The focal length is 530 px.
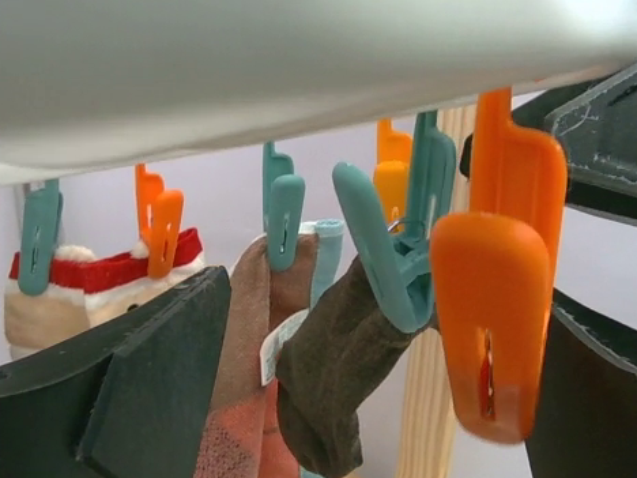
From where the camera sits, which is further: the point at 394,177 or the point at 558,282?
the point at 558,282

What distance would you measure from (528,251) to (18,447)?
0.220 feet

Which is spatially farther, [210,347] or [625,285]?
[625,285]

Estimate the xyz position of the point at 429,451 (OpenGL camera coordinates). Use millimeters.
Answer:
(87, -166, -429)

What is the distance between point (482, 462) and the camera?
579 mm

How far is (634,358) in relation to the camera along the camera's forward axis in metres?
0.080

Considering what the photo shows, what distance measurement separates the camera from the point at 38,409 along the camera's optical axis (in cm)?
6.8

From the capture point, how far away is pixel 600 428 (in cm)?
8.3

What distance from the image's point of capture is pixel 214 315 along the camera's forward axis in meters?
0.140

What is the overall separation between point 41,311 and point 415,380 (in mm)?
262

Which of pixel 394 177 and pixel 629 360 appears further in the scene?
pixel 394 177

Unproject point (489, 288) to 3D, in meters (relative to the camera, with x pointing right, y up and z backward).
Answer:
(0.025, -0.007, -0.077)

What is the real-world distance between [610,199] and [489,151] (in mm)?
92

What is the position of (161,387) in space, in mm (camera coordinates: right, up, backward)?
(-30, -28, -106)

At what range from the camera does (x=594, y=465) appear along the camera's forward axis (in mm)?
86

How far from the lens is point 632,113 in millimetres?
100

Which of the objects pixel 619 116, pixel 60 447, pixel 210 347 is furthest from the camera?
pixel 210 347

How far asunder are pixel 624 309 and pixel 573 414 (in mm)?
453

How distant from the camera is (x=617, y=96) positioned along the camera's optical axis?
0.099 meters

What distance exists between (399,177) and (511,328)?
98mm

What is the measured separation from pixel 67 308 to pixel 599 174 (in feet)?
0.848

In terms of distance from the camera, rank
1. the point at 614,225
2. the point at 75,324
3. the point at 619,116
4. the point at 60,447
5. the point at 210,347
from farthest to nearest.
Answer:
the point at 614,225, the point at 75,324, the point at 210,347, the point at 619,116, the point at 60,447

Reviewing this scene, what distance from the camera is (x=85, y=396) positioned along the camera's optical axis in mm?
79
